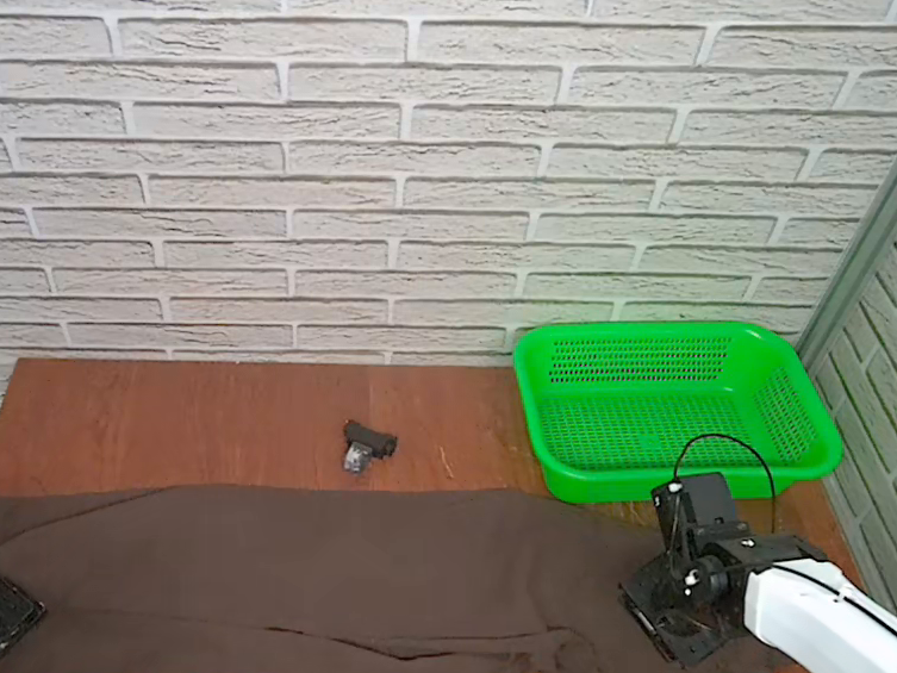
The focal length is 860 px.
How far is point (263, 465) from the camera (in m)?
1.143
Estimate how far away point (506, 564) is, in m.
1.031
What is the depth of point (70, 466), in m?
1.142
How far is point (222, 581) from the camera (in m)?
1.006
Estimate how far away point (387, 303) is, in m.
1.197
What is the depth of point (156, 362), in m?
1.264
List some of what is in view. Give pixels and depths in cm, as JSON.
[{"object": "small black clamp part", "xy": [361, 444], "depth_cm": 113.8}]
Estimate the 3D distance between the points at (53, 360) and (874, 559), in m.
1.150
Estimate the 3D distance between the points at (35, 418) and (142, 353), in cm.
17.6
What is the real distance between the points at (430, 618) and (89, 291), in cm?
63.9
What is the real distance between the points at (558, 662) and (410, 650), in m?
0.159
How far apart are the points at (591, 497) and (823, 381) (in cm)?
43.1
